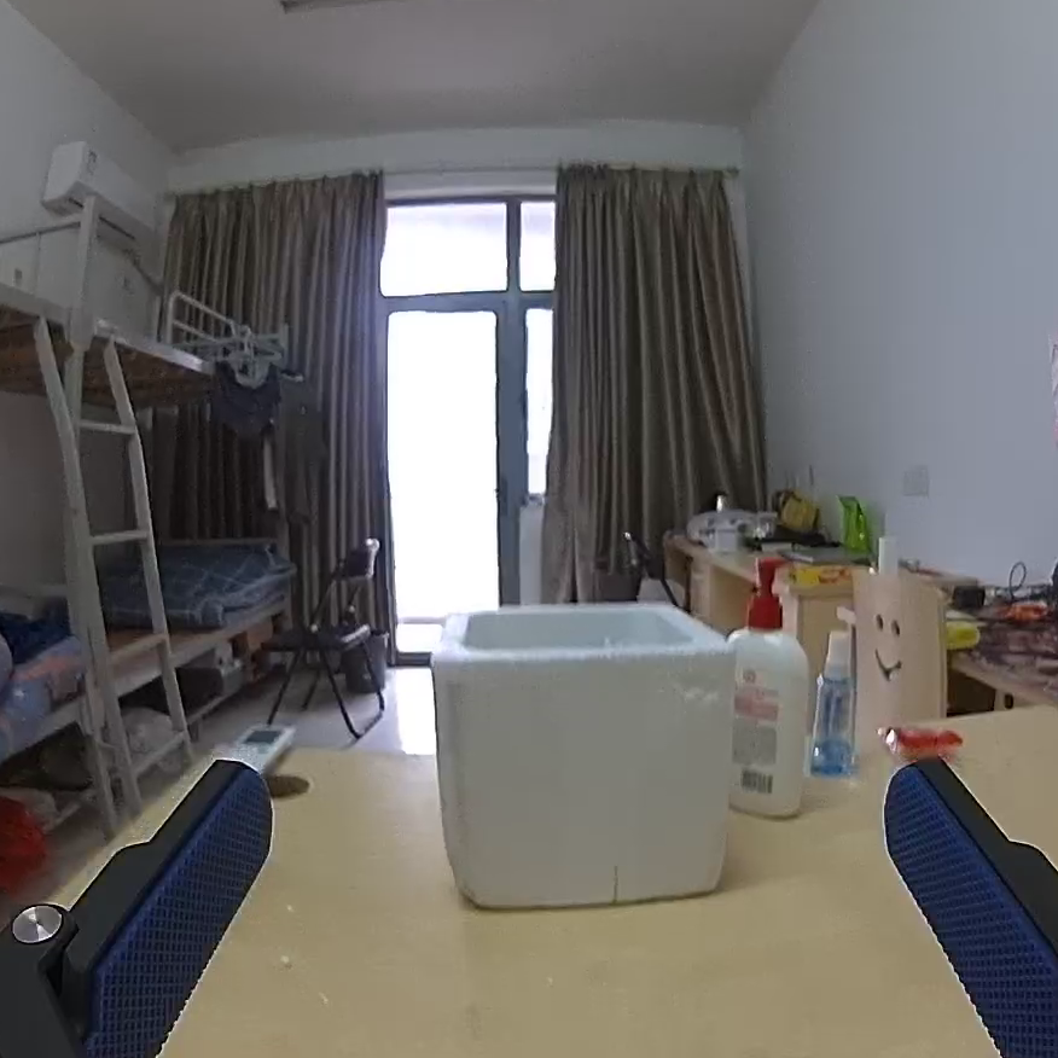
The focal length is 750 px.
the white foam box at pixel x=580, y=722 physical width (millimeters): 170
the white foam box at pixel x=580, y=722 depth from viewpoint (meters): 0.409
